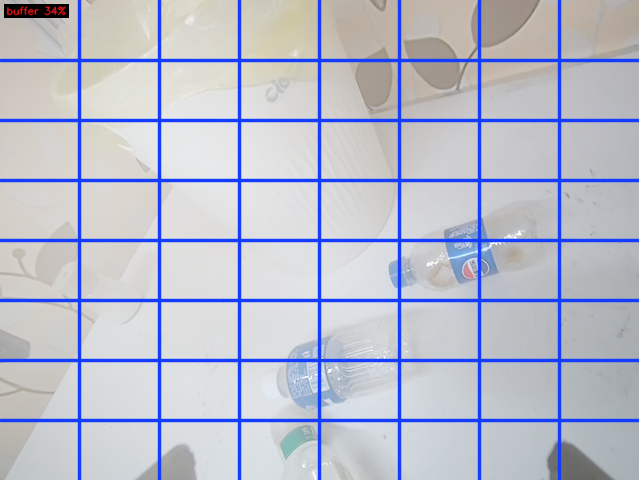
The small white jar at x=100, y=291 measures 2.3 inches across.
